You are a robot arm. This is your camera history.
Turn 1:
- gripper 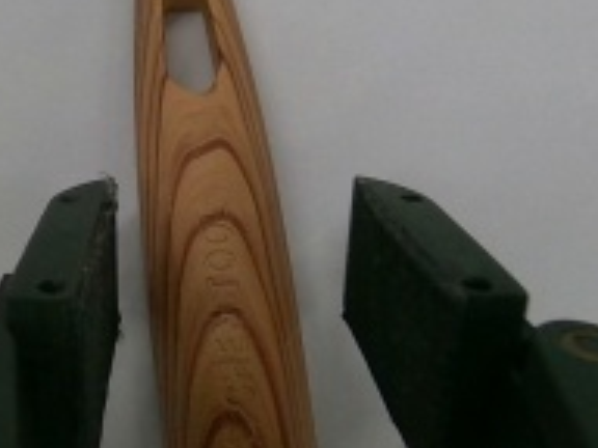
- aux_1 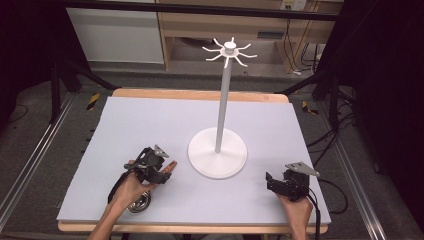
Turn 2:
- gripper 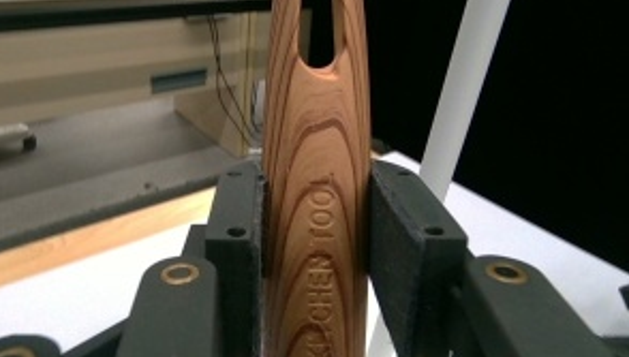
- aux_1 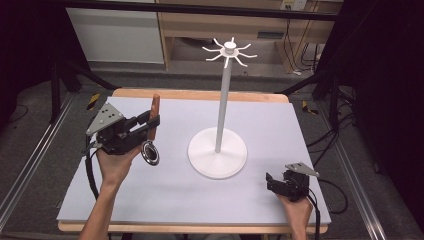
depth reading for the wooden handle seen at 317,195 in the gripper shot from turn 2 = 9.3 centimeters
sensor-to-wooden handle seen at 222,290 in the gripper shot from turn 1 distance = 9.8 centimeters
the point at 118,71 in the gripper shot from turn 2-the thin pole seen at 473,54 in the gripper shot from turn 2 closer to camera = The thin pole seen at 473,54 in the gripper shot from turn 2
